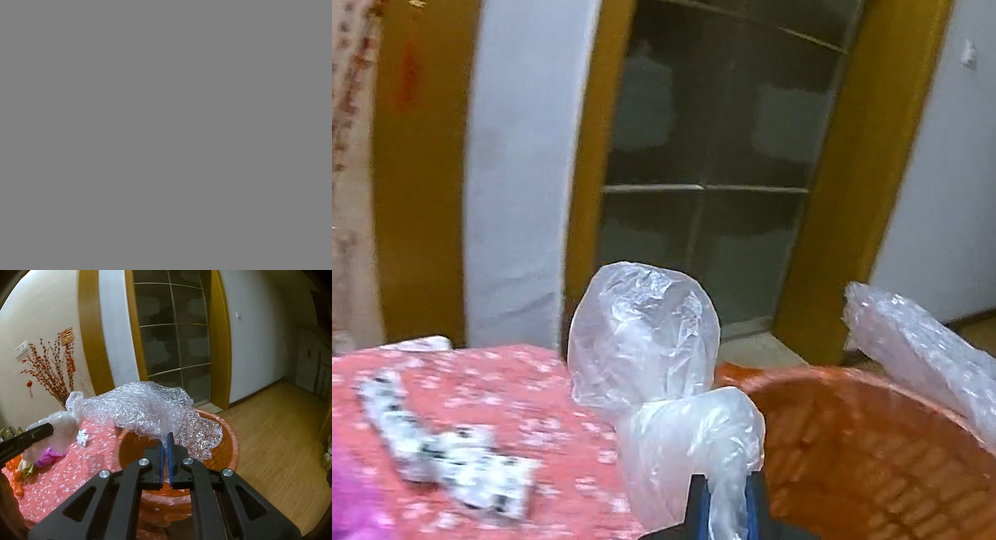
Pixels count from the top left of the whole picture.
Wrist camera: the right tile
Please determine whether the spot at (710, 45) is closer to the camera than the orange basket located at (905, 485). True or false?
False
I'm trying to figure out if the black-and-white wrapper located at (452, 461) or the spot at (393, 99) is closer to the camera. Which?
black-and-white wrapper located at (452, 461)
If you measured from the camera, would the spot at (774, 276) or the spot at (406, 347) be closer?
spot at (406, 347)
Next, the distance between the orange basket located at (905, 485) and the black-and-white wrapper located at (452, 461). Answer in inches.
15.4
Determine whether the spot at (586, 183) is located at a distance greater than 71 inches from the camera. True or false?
False
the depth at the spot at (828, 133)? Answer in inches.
63.0
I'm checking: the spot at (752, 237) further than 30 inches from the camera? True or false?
True
